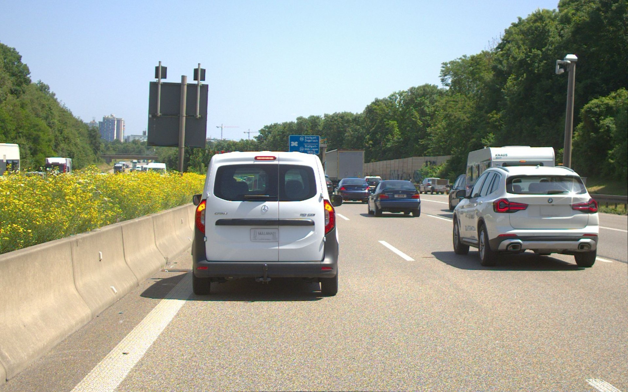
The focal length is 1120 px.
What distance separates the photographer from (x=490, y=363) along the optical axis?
30.2ft

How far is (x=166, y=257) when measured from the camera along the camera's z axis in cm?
1748

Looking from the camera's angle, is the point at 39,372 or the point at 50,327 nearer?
the point at 39,372

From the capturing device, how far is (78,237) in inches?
468

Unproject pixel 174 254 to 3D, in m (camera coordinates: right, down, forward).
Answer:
(-2.28, 1.03, 18.56)

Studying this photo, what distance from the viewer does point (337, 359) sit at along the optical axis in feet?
30.3

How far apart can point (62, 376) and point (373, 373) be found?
2339 mm

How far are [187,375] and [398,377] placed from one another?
5.23 ft

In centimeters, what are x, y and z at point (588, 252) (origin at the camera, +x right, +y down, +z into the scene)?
(435, 94, 1765)

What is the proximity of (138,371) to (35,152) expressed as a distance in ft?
126

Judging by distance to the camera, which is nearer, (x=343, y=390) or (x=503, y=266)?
(x=343, y=390)

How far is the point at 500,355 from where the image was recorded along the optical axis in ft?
31.0

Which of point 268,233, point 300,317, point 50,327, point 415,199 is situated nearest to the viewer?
point 50,327

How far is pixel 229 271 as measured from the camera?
12.8 meters

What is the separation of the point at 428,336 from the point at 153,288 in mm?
5204

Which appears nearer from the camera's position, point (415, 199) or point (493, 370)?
point (493, 370)

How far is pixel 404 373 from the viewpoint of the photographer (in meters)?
8.65

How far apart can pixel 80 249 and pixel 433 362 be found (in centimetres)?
413

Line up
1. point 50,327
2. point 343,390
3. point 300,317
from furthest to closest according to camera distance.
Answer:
point 300,317 → point 50,327 → point 343,390

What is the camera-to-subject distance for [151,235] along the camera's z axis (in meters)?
16.9

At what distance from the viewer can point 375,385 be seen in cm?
817

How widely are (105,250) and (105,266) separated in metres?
0.18

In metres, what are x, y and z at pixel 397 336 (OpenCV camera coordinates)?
(0.81, 1.36, 10.58)
